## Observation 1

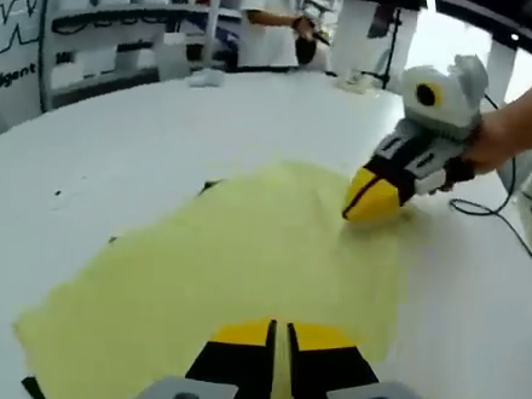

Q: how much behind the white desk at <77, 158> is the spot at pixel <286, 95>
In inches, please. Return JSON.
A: {"estimate_in": 17.7}
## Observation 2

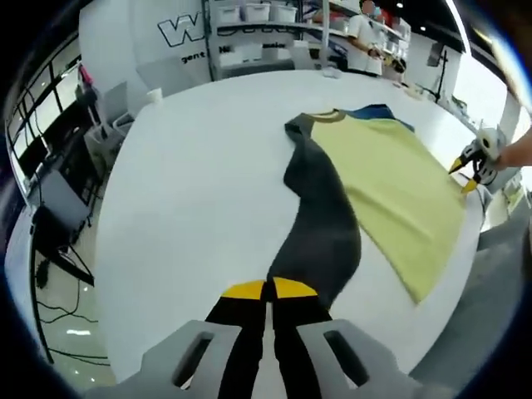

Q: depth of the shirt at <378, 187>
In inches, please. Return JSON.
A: {"estimate_in": 9.7}
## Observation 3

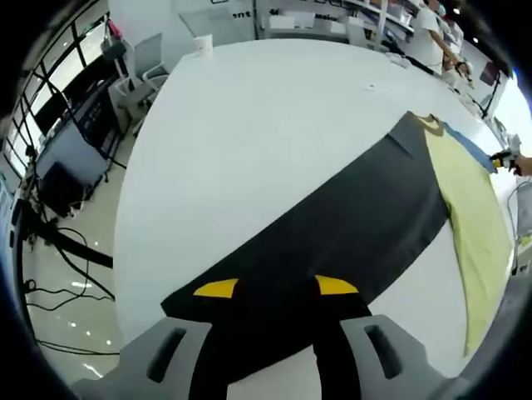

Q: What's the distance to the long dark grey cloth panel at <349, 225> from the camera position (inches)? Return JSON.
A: {"estimate_in": 5.8}
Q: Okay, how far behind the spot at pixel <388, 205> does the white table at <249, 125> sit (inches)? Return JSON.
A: {"estimate_in": 2.4}
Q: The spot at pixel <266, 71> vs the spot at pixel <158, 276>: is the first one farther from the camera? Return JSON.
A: {"estimate": true}
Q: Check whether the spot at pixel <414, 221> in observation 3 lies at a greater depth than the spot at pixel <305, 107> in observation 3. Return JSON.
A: {"estimate": false}
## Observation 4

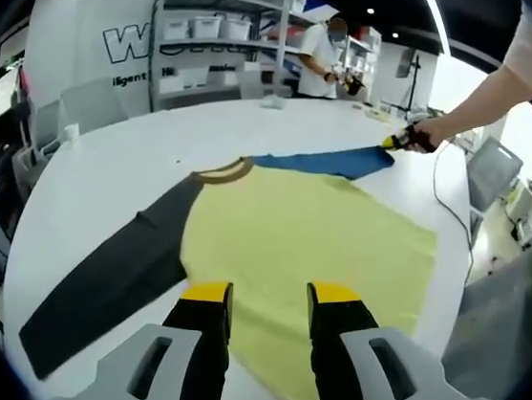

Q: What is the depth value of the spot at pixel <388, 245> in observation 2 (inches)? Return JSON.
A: {"estimate_in": 7.3}
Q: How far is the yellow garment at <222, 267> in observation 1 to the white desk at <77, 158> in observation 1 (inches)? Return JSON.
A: {"estimate_in": 12.2}
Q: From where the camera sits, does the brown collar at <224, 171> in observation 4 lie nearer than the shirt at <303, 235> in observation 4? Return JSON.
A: {"estimate": false}
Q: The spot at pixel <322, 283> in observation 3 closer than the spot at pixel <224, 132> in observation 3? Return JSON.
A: {"estimate": true}
